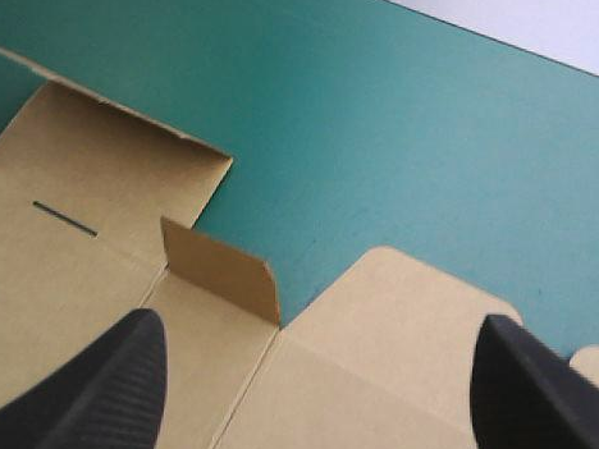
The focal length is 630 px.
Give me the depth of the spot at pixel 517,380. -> 9.9 centimetres
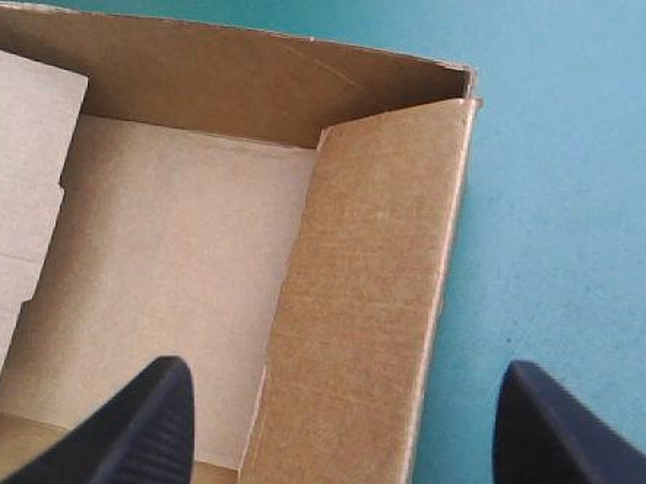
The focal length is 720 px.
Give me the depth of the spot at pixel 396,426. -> 24.1 centimetres
